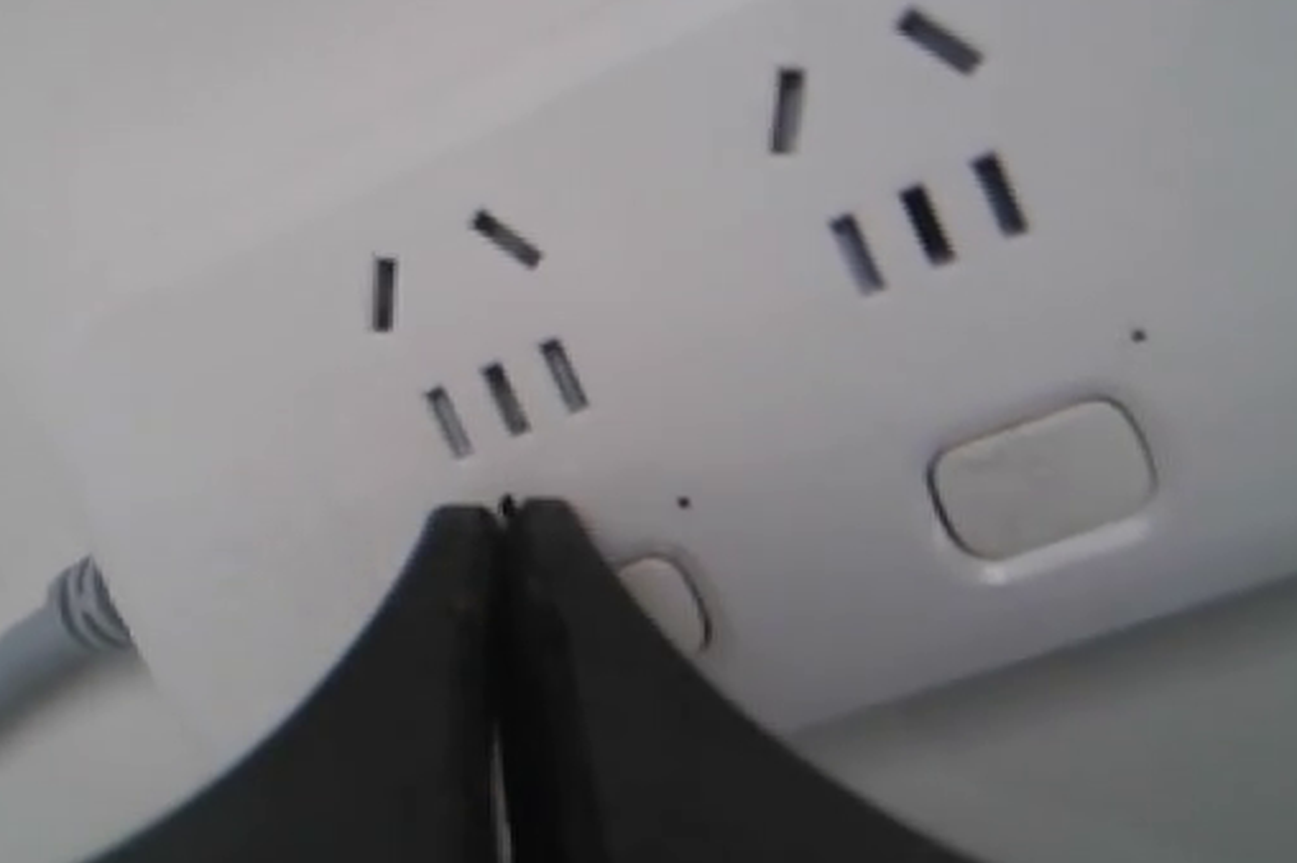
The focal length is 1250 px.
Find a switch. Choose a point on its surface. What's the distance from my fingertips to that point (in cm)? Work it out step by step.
Where the fingertips would meet: pixel (510, 651), depth ≈ 12.0 cm
Switch: pixel (1068, 473), depth ≈ 11.3 cm
Forward = object depth - fingertip depth = 11.3 - 12.0 = -0.7 cm
Right of the fingertips ≈ 4.9 cm
Down from the fingertips ≈ -1.8 cm
Distance = √(forward² + right² + down²) = √((-0.7)² + 4.9² + (-1.8)²) = 5.3 cm
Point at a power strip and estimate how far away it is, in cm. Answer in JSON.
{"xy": [887, 297], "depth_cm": 11.3}
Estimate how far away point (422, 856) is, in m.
0.060
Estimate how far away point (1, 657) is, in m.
0.173
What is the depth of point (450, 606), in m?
0.094
